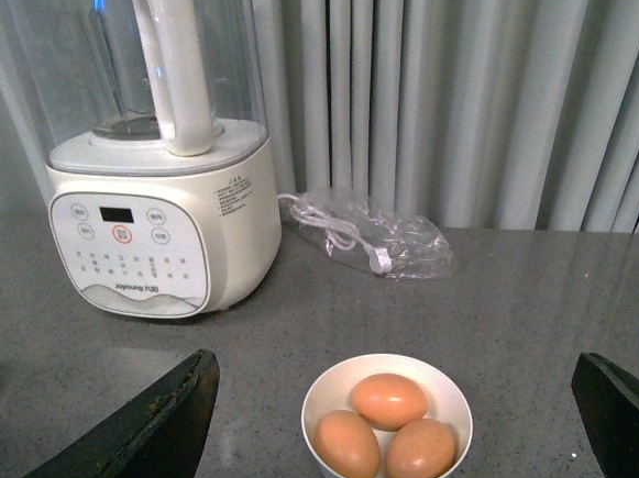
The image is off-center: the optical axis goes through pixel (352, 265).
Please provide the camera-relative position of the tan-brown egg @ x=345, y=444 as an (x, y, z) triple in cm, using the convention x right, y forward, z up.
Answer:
[-0.5, 28.8, -11.8]
